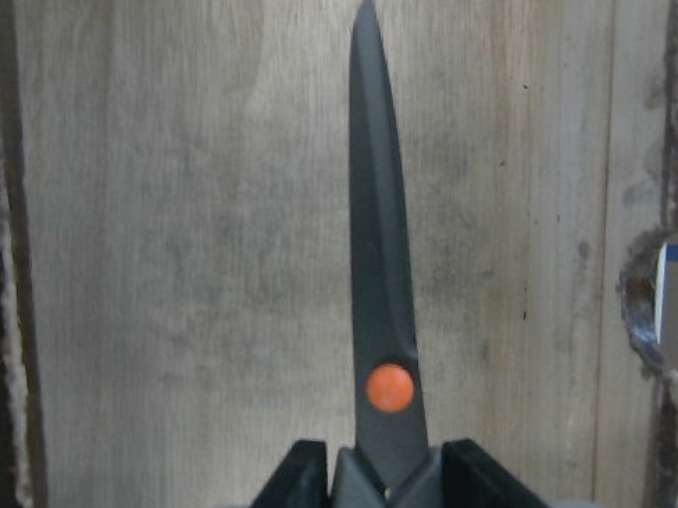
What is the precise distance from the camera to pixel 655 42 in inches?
7.21

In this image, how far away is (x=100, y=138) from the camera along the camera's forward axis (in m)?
0.223

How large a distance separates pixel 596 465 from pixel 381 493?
109mm

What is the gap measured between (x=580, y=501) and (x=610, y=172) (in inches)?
4.38

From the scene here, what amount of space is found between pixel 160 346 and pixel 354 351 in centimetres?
11.5

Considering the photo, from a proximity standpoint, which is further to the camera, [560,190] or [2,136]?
[560,190]

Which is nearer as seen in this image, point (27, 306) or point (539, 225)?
point (27, 306)

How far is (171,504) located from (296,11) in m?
0.185

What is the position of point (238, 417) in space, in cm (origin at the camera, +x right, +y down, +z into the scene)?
(-3.7, 6.0, 23.9)

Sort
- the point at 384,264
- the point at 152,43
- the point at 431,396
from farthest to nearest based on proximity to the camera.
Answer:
the point at 431,396 > the point at 152,43 > the point at 384,264

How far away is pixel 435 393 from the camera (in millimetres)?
249

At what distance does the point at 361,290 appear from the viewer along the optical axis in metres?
0.138

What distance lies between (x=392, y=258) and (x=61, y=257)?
0.464 ft

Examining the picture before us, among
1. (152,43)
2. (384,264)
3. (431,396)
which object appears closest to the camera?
(384,264)

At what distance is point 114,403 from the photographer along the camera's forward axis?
233 millimetres

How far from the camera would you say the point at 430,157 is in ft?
0.786

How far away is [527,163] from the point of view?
0.246 meters

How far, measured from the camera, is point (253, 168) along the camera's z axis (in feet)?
0.758

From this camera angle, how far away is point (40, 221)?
224 mm

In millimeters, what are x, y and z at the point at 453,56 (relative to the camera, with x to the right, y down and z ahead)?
(42, -73, 237)

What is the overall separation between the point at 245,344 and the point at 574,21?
161 mm

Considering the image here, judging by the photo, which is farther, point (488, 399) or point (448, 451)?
point (488, 399)

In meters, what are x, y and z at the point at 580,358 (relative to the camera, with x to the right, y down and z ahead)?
(0.080, 0.035, 0.217)
